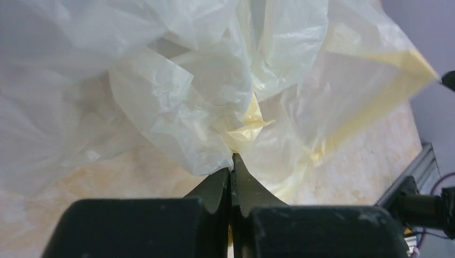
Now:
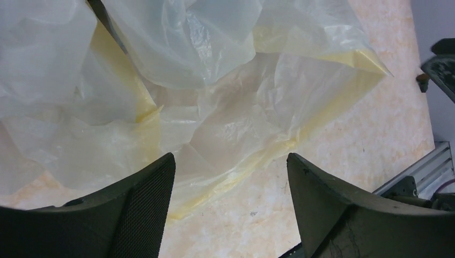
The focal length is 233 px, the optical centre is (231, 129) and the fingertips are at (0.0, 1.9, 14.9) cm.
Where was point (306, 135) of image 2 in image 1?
[332, 145]
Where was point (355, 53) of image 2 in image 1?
[407, 53]
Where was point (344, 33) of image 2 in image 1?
[396, 32]
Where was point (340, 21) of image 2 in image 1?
[388, 20]
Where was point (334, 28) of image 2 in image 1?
[387, 27]
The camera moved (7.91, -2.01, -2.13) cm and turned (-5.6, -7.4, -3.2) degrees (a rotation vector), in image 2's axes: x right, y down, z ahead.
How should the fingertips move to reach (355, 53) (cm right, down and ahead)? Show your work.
Match in image 1: (407, 53)
Lens distortion: small
Corrected for the turn = (407, 53) rotated by (5.6, 7.4, 3.2) degrees = (474, 28)
Parallax in x = 474 - 355 = 119 px
Pixels from centre = 474 - 231 = 243 px
Depth = (focal length * move right - pixels from centre * move ahead) / parallax = (233 * 7.91 - 243 * (-2.13)) / 119 = (1843.03 - (-517.59)) / 119 = 2360.62 / 119 = 19.8 cm
Right of the camera ~ 10.7 cm
Down from the camera ~ -6.5 cm
Offset = (right, down, depth) - fingertips = (10.7, -6.5, 19.8) - (0.0, 1.9, 14.9) = (10.7, -8.4, 4.9) cm
Would closing now pinch that exact spot? no
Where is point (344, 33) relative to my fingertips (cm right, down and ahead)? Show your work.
Match in image 1: (396, 32)
Lens distortion: small
Corrected for the turn = (396, 32) rotated by (5.6, 7.4, 3.2) degrees = (463, 3)
Parallax in x = 463 - 344 = 119 px
Pixels from centre = 463 - 231 = 232 px
Depth = (focal length * move right - pixels from centre * move ahead) / parallax = (233 * 7.91 - 232 * (-2.13)) / 119 = (1843.03 - (-494.16)) / 119 = 2337.19 / 119 = 19.6 cm
Right of the camera ~ 9.7 cm
Down from the camera ~ -8.2 cm
Offset = (right, down, depth) - fingertips = (9.7, -8.2, 19.6) - (0.0, 1.9, 14.9) = (9.7, -10.1, 4.7) cm
Would closing now pinch that exact spot? no
